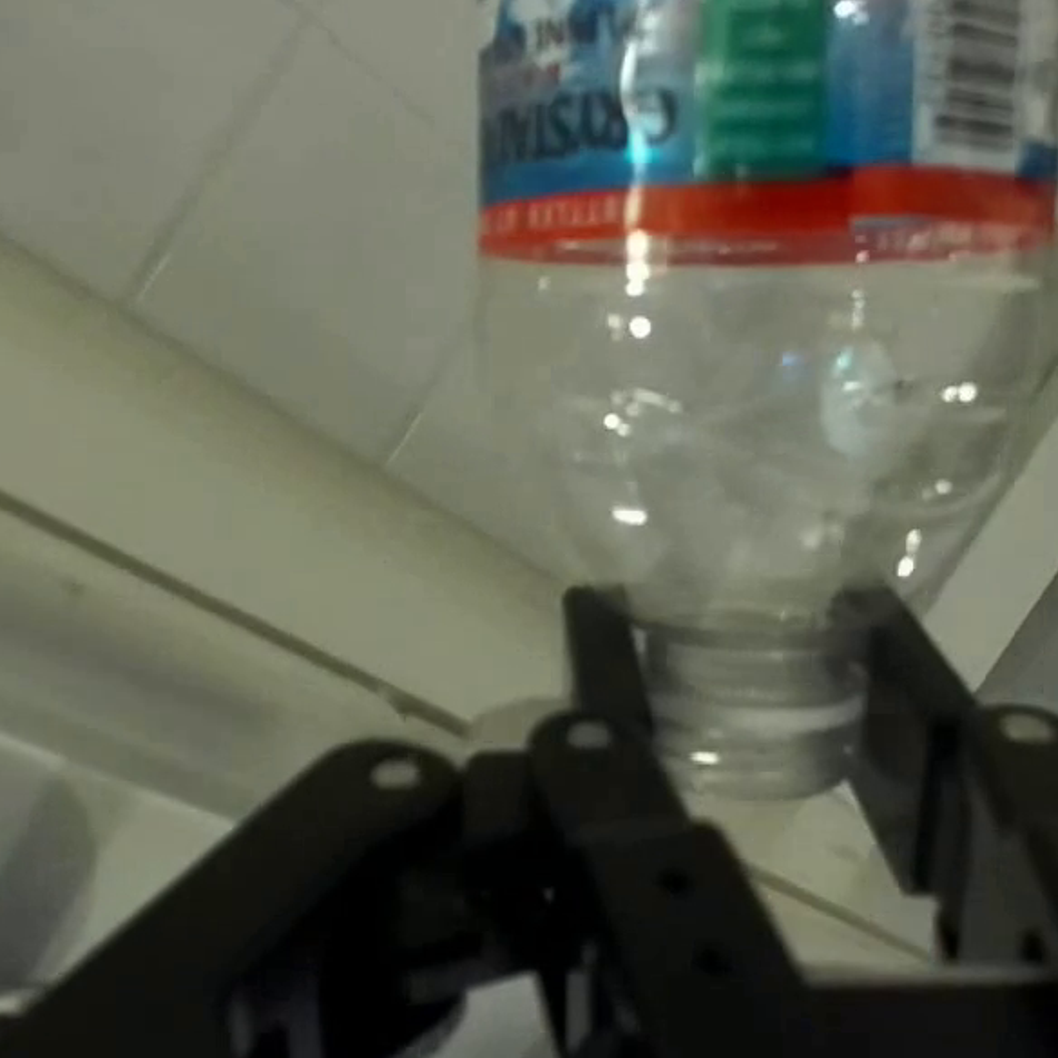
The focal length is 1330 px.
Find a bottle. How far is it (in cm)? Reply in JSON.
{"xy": [770, 9], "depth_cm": 12.8}
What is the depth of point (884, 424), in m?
0.140
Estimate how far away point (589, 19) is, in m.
0.134
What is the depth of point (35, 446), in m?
0.396
